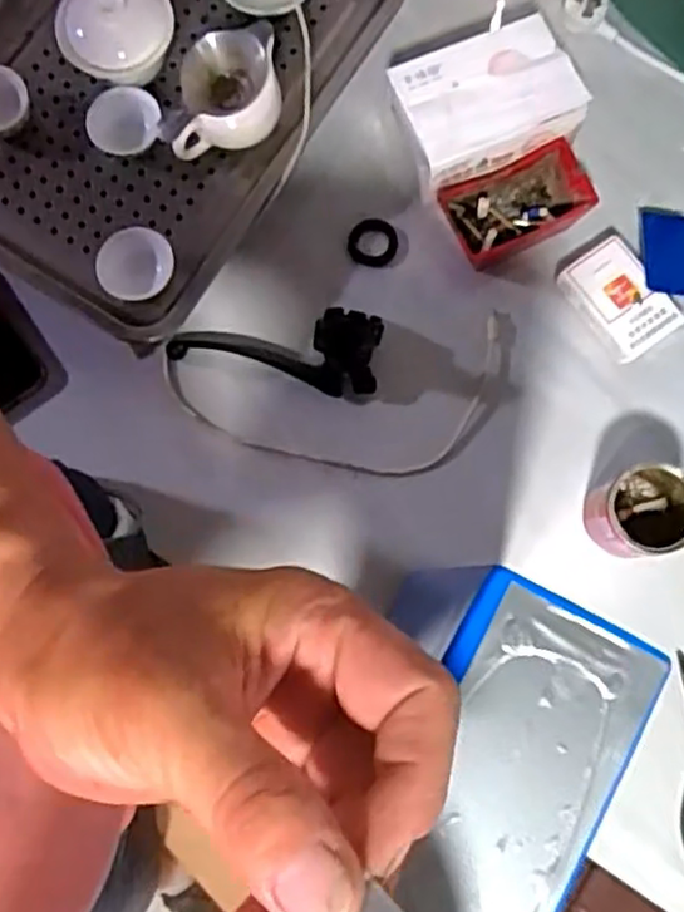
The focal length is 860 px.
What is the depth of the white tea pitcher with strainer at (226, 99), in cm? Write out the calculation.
Opposite edges: (230, 29), (229, 151)
Actual size ~ 9.4 cm
Apparent size = sqrt((230 - 229)**2 + (151 - 29)**2) = 122 px
Distance = focal length * actual size / apparent size = 860 * 9.4 / 122 = 66.3 cm
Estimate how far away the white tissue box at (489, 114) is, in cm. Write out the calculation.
Opposite edges: (409, 132), (576, 69)
Actual size ~ 14.0 cm
Apparent size = sqrt((576 - 409)**2 + (132 - 69)**2) = 178 px
Distance = focal length * actual size / apparent size = 860 * 14.0 / 178 = 67.6 cm
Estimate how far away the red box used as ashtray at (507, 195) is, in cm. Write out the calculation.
Opposite edges: (454, 234), (585, 169)
Actual size ~ 11.7 cm
Apparent size = sqrt((585 - 454)**2 + (234 - 169)**2) = 146 px
Distance = focal length * actual size / apparent size = 860 * 11.7 / 146 = 68.9 cm
